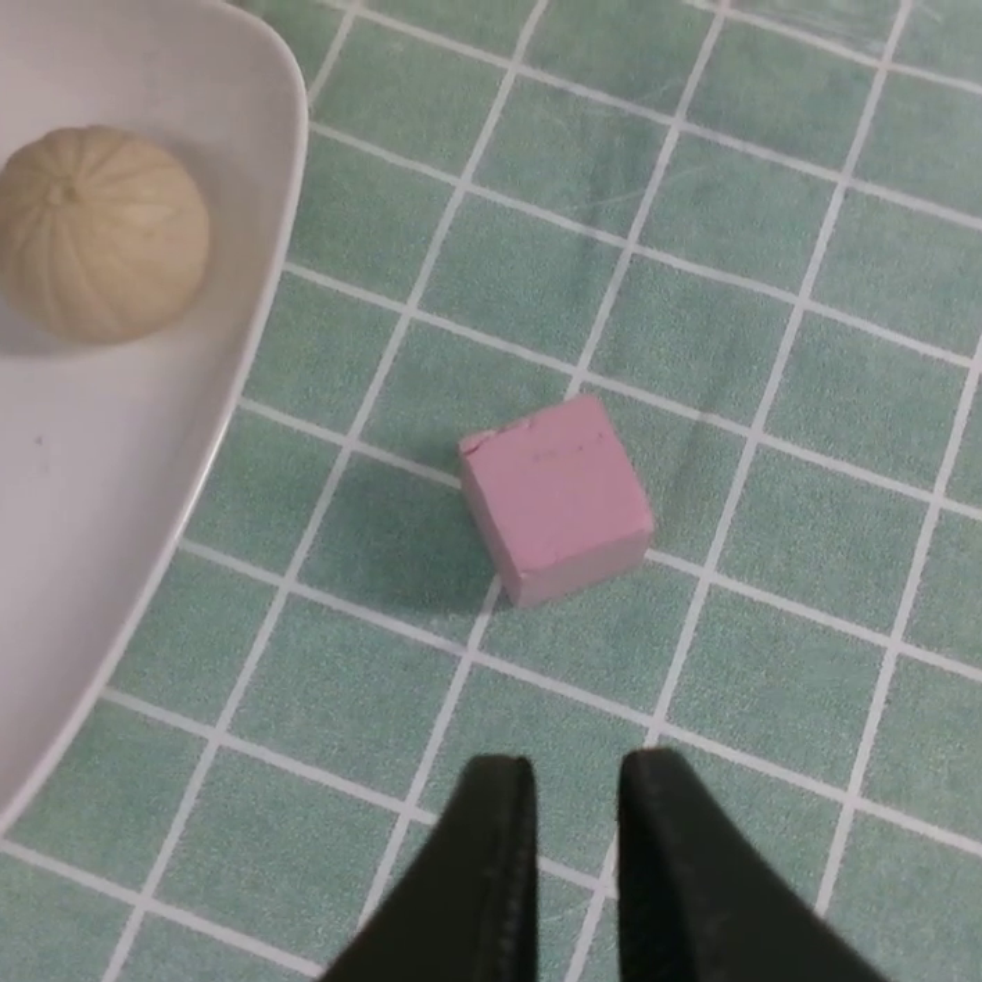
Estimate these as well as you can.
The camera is 31.2 cm above the tabletop.
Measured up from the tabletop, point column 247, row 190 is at 1.6 cm.
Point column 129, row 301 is 3.6 cm above the tabletop.
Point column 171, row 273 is 3.1 cm above the tabletop.
